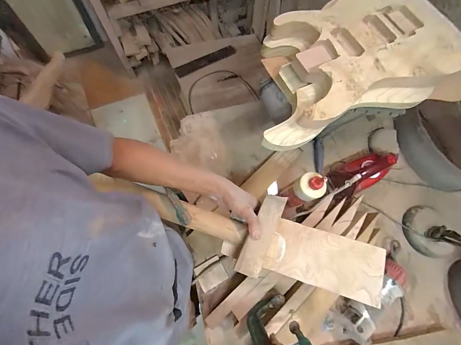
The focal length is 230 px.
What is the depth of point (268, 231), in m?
0.452
